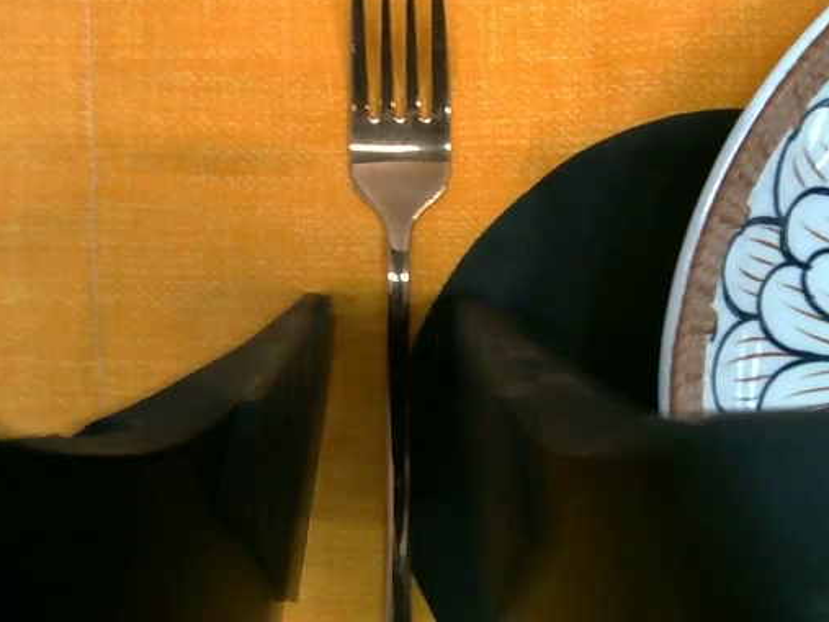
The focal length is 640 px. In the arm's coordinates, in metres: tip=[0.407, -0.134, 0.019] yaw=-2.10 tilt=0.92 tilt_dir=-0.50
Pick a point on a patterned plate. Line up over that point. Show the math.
Patterned plate: pixel (802, 310)
Where the gripper would land: (391, 308)
Offset right in the picture ~ 0.090 m
Offset up in the picture ~ -0.001 m
Picture right, in the arm's axes = (cos(yaw), sin(yaw)) = (cos(-2.10), sin(-2.10)) = (-0.505, -0.863)
Picture up, in the arm's axes = (-sin(yaw), cos(yaw)) = (0.863, -0.505)
Move = offset right * picture right + offset up * picture up = 0.090 * (-0.505, -0.863) + (-0.001) * (0.863, -0.505) = (-0.046, -0.077) m
Target = tip + move = (0.407, -0.134) + (-0.046, -0.077) = (0.361, -0.211) m
Length of the move = sqrt((-0.046)**2 + (-0.077)**2) = 0.090 m
Lined up before moving (within 0.02 m)? 0.090 >= 0.02, so no
